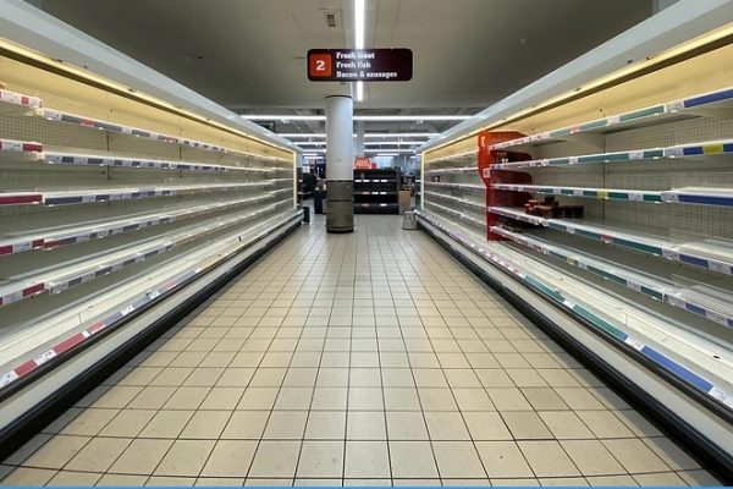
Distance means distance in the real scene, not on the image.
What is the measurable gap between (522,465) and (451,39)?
25.4ft

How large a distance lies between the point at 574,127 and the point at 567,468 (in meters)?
2.60

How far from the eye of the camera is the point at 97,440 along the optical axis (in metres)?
2.43

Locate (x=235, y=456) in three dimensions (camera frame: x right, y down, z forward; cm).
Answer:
(-65, 105, 229)

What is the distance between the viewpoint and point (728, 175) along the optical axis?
264 centimetres

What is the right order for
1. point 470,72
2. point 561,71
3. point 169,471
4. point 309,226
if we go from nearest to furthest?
point 169,471 → point 561,71 → point 470,72 → point 309,226

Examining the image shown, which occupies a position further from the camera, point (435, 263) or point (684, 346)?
point (435, 263)

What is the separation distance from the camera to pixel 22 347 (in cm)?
247

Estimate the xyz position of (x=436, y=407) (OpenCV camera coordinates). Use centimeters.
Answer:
(42, 98, 279)

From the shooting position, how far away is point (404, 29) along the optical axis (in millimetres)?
7852

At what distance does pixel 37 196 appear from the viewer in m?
2.50

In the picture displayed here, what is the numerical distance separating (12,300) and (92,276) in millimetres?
738

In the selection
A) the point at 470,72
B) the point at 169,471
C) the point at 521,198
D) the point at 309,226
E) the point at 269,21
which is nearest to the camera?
the point at 169,471

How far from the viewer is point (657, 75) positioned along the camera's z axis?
342 cm

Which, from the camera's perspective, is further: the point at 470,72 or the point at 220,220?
the point at 470,72

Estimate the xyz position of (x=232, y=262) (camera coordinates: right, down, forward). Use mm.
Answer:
(-1757, 233, 6098)

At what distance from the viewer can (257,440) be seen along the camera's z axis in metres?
2.43

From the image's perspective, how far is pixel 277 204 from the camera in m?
11.3

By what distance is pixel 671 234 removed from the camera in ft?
9.53

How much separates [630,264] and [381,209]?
14828 millimetres

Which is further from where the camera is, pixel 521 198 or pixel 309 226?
pixel 309 226

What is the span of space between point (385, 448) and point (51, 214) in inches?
110

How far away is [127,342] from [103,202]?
1337mm
